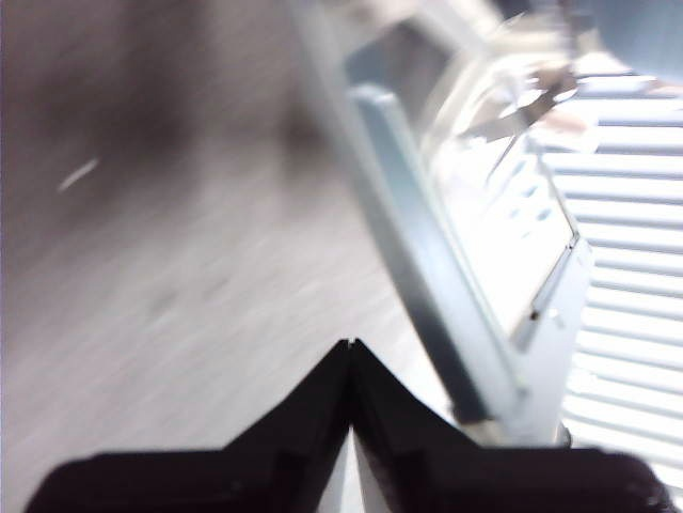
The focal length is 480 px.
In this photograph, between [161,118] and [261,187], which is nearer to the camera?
[161,118]

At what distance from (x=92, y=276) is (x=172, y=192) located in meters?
0.04

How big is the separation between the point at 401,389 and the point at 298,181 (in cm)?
14.3

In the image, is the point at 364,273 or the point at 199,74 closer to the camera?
the point at 199,74

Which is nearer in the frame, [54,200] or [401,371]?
[54,200]

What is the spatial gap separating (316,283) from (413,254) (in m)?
0.11

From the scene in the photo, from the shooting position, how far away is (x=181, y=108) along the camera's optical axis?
15.8 cm

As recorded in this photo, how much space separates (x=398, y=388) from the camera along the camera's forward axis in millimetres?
100

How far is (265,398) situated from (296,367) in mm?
26

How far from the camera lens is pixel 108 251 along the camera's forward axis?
5.62 inches

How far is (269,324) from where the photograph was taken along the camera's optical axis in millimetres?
222

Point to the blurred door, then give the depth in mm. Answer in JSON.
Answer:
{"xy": [427, 268], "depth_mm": 149}

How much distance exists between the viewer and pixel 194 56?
15.9cm

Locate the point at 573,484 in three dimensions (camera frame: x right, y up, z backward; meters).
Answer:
(0.024, -0.024, -0.052)

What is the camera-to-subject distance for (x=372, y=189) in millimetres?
148

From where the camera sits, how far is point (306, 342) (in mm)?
255

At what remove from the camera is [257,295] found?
0.21 m

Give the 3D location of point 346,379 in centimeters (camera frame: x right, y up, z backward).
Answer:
(-0.1, -2.7, -10.8)
